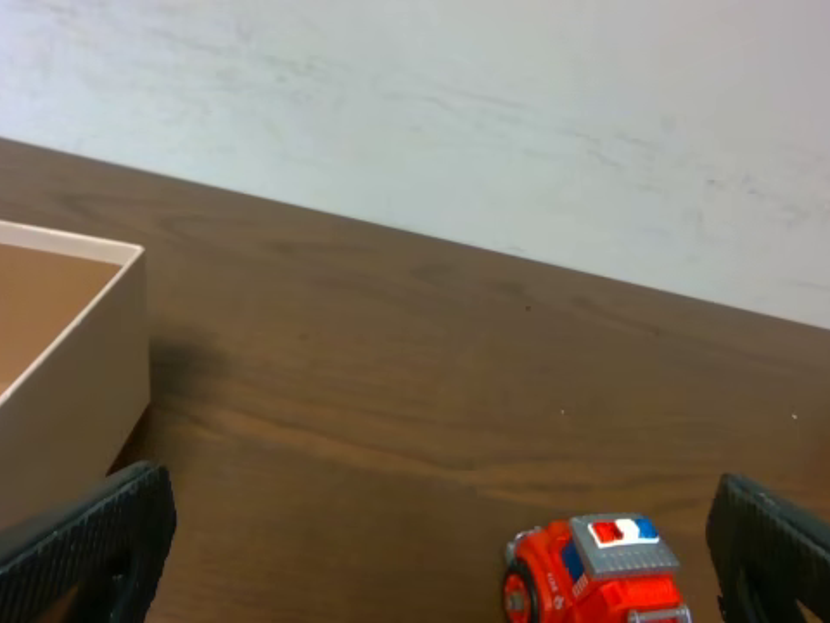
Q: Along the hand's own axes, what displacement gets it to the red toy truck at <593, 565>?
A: 2.5 inches right, 4.3 inches down and 3.4 inches forward.
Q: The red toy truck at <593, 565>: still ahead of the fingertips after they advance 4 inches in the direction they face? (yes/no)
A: No.
